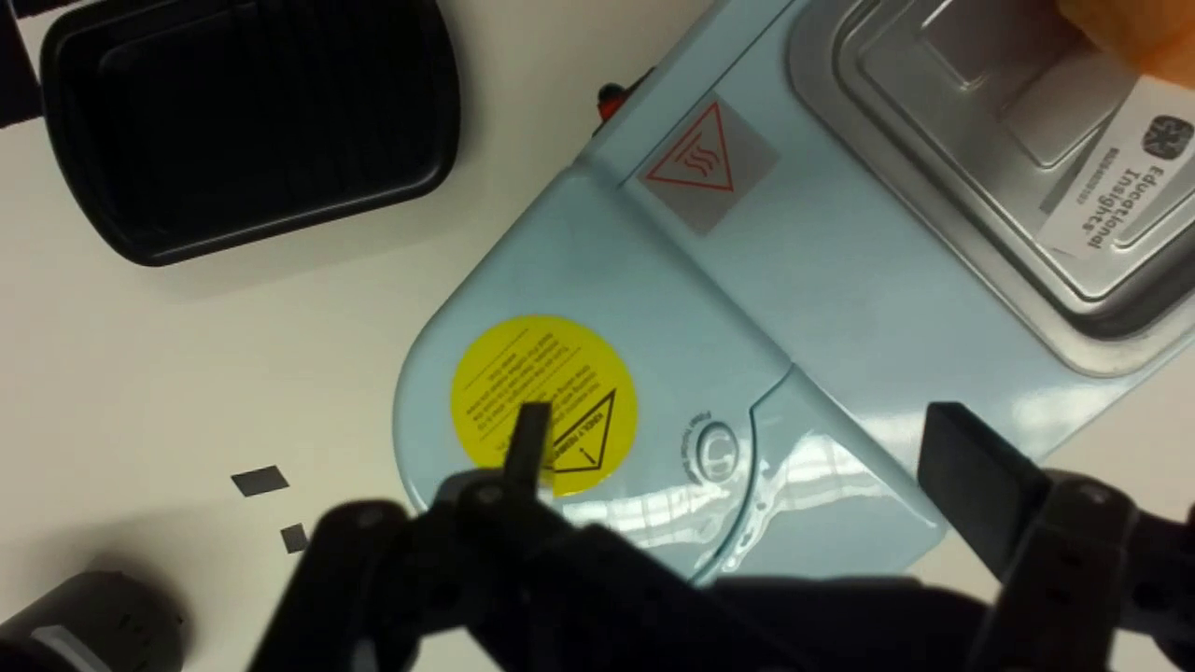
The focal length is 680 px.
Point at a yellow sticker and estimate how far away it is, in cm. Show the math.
Position in the image: (523, 383)
Opposite edges: (456, 367), (634, 435)
Size in pixels = sqrt((634 - 456)**2 + (435 - 367)**2) = 191 px
True size ~ 6.5 cm
Distance = focal length * true size / size in pixels = 680 * 6.5 / 191 = 23.1 cm
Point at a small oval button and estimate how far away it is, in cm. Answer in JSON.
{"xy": [718, 452], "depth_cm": 22.7}
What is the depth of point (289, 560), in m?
0.501
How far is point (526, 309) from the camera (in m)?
0.226
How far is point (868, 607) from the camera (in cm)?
9.2
